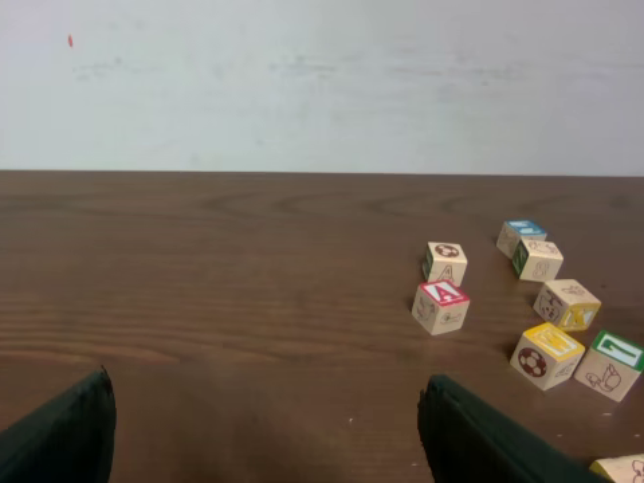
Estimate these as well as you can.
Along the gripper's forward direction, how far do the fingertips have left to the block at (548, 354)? Approx. 159 millimetres
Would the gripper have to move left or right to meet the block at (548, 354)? Right
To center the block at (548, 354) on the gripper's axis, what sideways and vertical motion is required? Right 190 millimetres and down 125 millimetres
